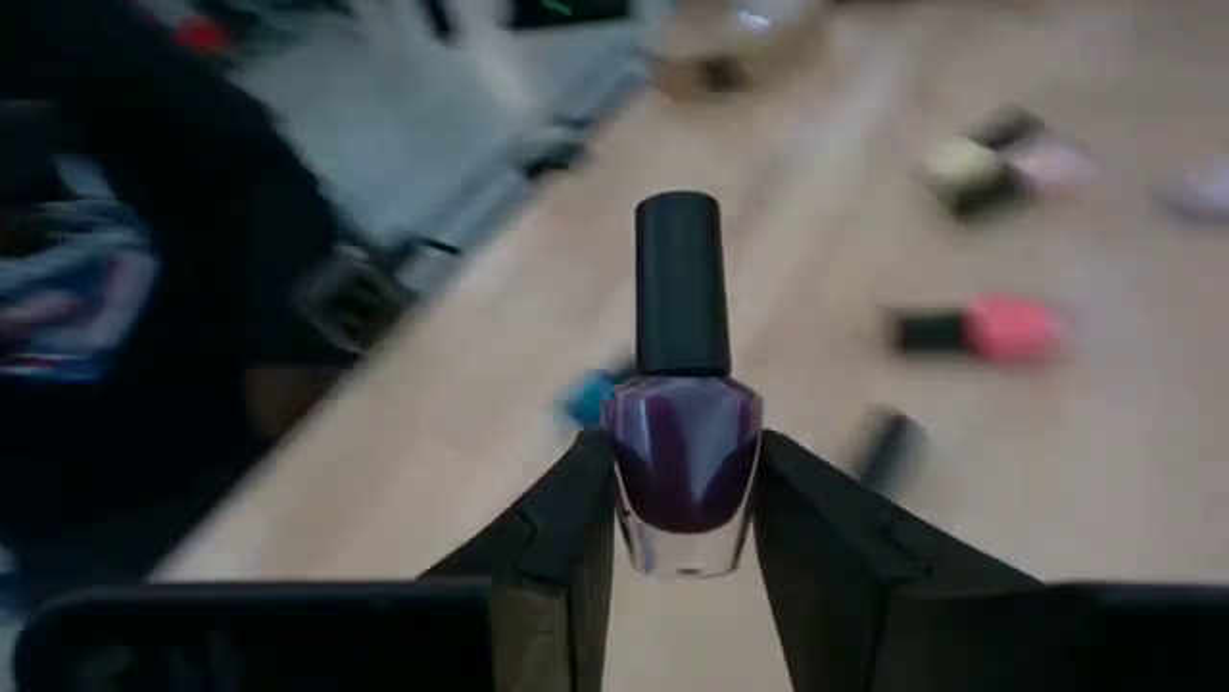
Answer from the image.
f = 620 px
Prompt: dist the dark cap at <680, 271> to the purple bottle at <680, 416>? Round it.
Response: Around 1 in

